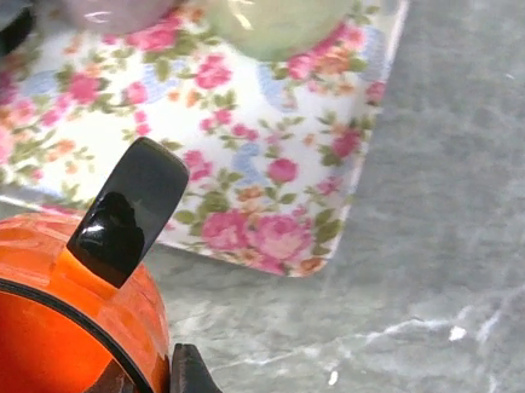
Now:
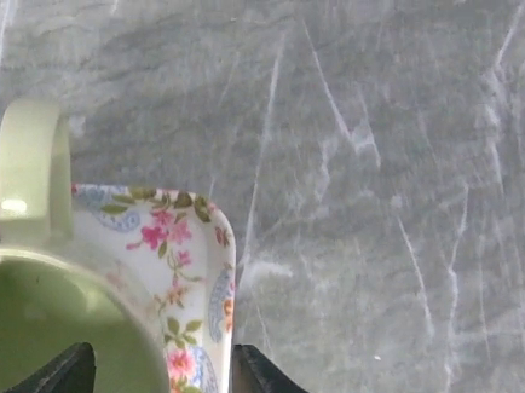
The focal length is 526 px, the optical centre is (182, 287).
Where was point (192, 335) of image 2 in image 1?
[369, 16]
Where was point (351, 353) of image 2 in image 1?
[489, 67]
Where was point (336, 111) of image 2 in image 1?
out of view
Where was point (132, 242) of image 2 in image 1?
out of view
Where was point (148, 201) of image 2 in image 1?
out of view
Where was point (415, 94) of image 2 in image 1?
out of view
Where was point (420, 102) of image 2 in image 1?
out of view
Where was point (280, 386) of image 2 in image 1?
on the gripper
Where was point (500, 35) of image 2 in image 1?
out of view
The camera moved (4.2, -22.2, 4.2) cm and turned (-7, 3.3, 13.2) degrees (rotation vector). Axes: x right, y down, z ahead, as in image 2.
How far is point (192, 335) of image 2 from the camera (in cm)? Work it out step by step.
Match in image 1: (369, 16)
Lens distortion: small
Corrected for the turn = (369, 16) rotated by (7, -3.3, -13.2) degrees = (271, -101)
Shift in y = -101 - 335 = -436 px
Pixels from centre = -101 - 287 = -388 px
Depth = (focal length · move down - pixels from centre · move ahead) / shift = (526 · (-22.2) - (-388) · 4.2) / (-436) = (-11677.2 - (-1629.6)) / (-436) = -10047.6 / (-436) = 23.0 cm
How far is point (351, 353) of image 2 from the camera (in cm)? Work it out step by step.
Match in image 1: (489, 67)
Lens distortion: small
Corrected for the turn = (489, 67) rotated by (7, -3.3, -13.2) degrees = (402, -70)
Shift in y = -70 - 353 = -423 px
Pixels from centre = -70 - 287 = -357 px
Depth = (focal length · move down - pixels from centre · move ahead) / shift = (526 · (-22.2) - (-357) · 4.2) / (-423) = (-11677.2 - (-1499.4)) / (-423) = -10177.8 / (-423) = 24.1 cm
